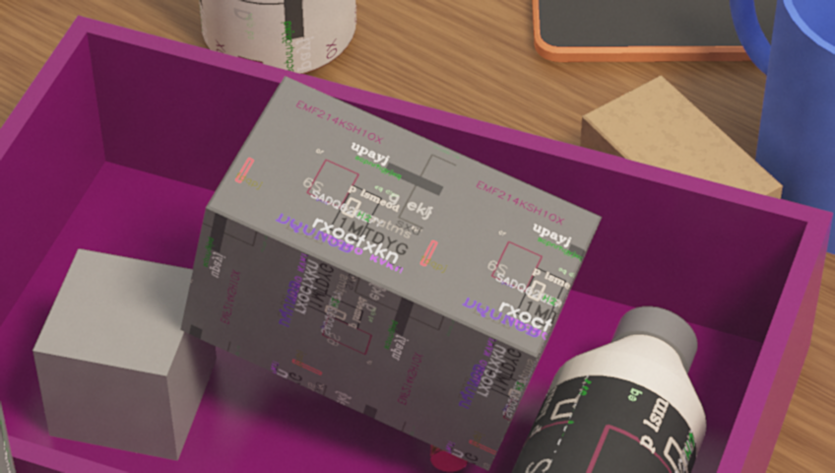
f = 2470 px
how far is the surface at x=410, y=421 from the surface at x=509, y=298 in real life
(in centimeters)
7cm

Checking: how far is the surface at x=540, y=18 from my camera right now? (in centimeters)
105cm

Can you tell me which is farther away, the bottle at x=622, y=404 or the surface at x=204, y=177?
The surface at x=204, y=177

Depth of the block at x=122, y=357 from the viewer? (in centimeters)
87cm

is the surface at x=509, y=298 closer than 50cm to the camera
No

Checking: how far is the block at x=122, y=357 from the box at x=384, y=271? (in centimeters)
11cm

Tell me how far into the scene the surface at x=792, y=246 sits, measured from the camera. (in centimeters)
90cm

